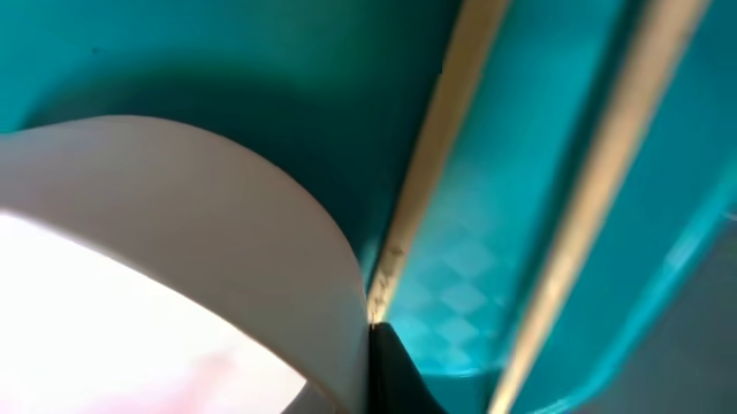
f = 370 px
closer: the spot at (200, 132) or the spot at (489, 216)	the spot at (200, 132)
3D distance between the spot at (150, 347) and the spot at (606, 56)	14.6cm
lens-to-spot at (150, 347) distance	11.8cm
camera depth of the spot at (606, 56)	7.7cm
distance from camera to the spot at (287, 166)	9.4cm
